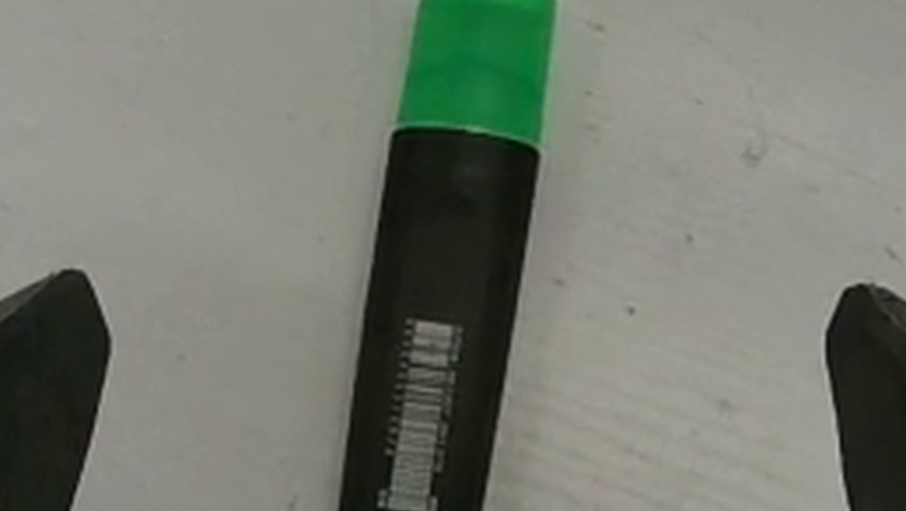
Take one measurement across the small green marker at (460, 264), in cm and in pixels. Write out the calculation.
Physical span ~ 2.5 cm
Edges: (377, 252), (518, 273)
Span in pixels = sqrt((518 - 377)**2 + (273 - 252)**2) = 143 px
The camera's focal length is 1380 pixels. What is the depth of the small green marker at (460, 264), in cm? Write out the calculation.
Distance = focal length * physical span / span in pixels = 1380 * 2.5 / 143 = 24.1 cm
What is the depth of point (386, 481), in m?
0.229
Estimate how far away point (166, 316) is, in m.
0.251
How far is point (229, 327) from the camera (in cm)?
25.1
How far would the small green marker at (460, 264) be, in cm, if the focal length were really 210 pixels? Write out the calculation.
Distance = focal length * physical span / span in pixels = 210 * 2.5 / 143 = 3.7 cm
